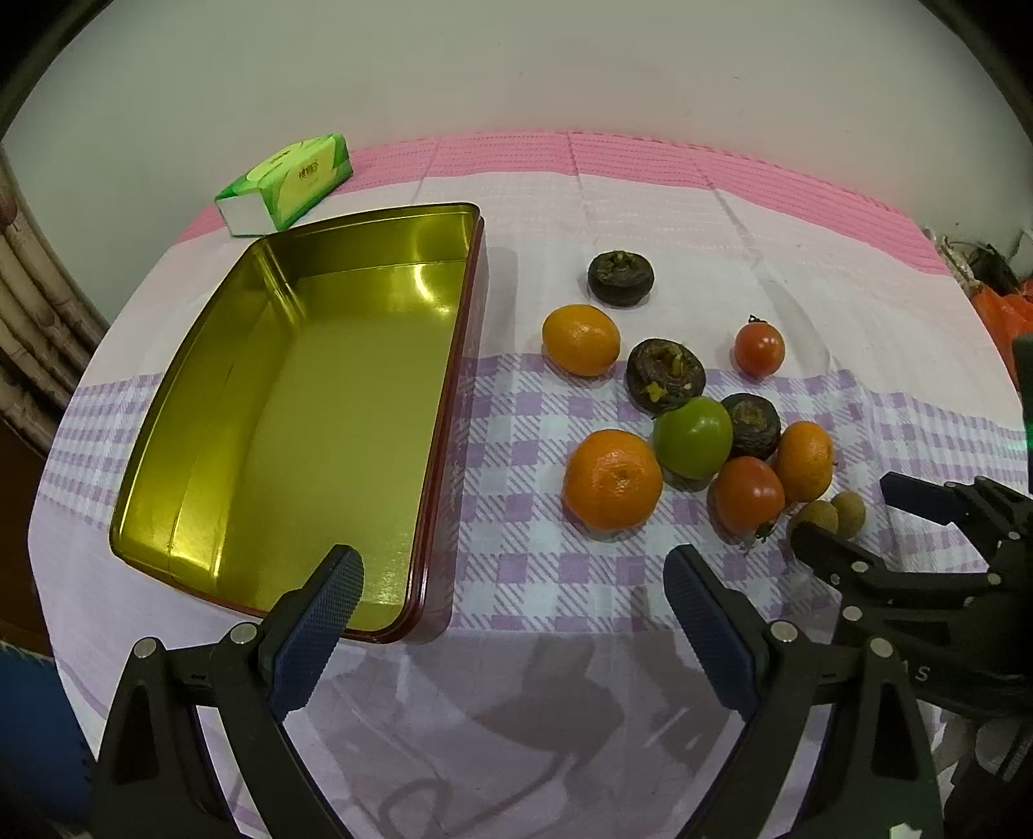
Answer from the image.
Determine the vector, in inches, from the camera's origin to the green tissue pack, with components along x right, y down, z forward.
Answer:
[-9.3, -9.3, 11.0]
